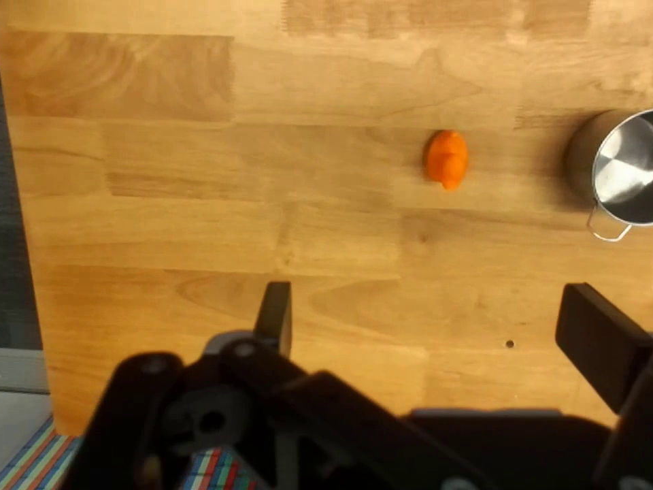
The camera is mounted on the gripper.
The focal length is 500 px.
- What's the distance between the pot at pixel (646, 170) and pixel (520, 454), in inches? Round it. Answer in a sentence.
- The actual distance between the pot at pixel (646, 170) and pixel (520, 454) is close to 19 inches.
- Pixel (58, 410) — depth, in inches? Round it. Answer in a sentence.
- The range from the camera to pixel (58, 410) is 24 inches.
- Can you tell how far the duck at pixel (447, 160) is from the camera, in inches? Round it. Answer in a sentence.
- Measured from the camera, the duck at pixel (447, 160) is 18 inches away.
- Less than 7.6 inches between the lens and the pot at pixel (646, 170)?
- no
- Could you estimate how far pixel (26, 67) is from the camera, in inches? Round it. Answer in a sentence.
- The z-distance from the camera to pixel (26, 67) is 19 inches.
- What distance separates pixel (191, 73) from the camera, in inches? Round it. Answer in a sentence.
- Pixel (191, 73) is at a depth of 19 inches.
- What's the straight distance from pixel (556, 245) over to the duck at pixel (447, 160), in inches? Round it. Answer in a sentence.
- The actual distance between pixel (556, 245) and the duck at pixel (447, 160) is close to 6 inches.
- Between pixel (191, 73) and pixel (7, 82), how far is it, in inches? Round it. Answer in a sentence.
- The actual distance between pixel (7, 82) and pixel (191, 73) is close to 7 inches.
